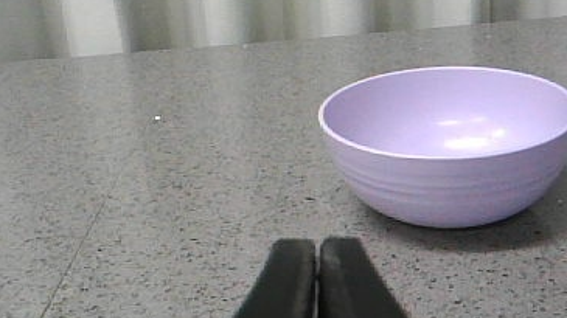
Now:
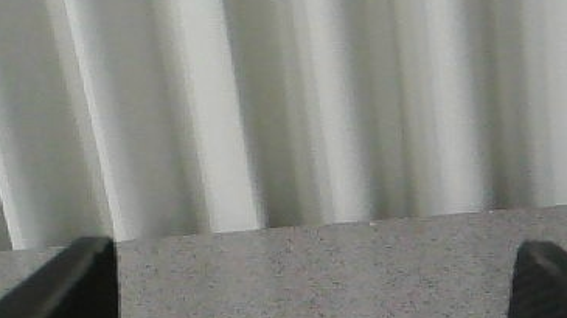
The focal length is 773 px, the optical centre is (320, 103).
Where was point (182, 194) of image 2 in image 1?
[35, 19]
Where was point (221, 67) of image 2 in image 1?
out of view
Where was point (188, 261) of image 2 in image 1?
[37, 77]
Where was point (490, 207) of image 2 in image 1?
[370, 30]
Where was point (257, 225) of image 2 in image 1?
[120, 50]
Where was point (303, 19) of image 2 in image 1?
out of view
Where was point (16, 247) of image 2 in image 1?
out of view
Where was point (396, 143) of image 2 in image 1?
out of view
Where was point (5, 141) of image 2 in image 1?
out of view
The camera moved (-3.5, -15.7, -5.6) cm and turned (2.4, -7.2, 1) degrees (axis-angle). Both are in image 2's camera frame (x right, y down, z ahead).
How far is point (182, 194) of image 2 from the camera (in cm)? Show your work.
Match in image 1: (35, 19)
Lens distortion: small
Without the rotation = (35, 19) rotated by (-2.4, 7.2, -1) degrees = (141, 58)
Parallax in y = 58 − 194 = -136 px
Pixels from centre = 58 − 103 = -45 px
Depth = (focal length × move down − pixels from centre × move ahead) ÷ parallax = (773 × (-15.7) − (-45) × (-5.6)) ÷ (-136) = (-12136.1 − 252) ÷ (-136) = -12388.1 ÷ (-136) = 91.1 cm
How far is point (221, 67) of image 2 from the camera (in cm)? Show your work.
Match in image 1: out of view, so can't triangulate
Depth by eye ≈ 81.9 cm
